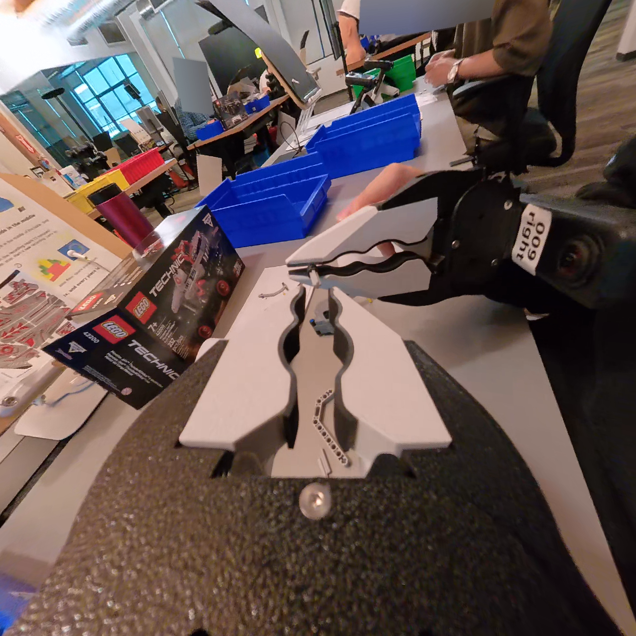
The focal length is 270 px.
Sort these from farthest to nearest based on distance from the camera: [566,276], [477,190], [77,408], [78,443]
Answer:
[77,408] → [78,443] → [477,190] → [566,276]

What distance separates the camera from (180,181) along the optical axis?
4.642 m

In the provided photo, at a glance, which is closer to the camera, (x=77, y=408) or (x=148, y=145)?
(x=77, y=408)

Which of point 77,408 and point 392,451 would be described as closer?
point 392,451

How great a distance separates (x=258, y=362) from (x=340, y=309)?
4.5cm

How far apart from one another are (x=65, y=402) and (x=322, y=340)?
0.447m

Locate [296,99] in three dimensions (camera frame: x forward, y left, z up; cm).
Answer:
(102.2, 8.3, 83.5)

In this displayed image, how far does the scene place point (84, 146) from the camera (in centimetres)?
196.9

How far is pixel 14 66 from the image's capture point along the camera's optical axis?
14.704ft

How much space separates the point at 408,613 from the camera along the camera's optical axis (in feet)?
0.125

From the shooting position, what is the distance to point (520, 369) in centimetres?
25.2

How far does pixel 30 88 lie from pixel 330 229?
7.918 m

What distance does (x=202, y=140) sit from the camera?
2895 mm

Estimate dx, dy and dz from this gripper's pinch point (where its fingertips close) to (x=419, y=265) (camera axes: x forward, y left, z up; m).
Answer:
(0.033, -0.071, 0.022)

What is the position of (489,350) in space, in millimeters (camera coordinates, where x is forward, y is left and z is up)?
(274, -176, -33)

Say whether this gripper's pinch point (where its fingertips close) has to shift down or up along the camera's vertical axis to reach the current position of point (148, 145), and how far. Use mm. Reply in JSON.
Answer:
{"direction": "up", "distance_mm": 3035}

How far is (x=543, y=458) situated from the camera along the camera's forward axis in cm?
20.3

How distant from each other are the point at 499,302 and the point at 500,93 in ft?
3.330

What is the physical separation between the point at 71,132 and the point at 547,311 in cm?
757.3

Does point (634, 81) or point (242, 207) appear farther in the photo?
point (634, 81)

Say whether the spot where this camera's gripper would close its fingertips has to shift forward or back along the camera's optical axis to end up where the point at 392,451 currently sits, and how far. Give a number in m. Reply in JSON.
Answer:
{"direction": "back", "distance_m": 0.089}

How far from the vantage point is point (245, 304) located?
0.473 metres

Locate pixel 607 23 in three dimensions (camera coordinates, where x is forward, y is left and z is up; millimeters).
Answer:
(3118, -3378, 3443)

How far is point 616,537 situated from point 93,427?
0.559 metres

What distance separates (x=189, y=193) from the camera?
4.403m

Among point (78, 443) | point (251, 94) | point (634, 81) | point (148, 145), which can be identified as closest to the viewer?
point (78, 443)

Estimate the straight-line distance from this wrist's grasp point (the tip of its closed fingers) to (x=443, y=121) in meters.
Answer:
0.951
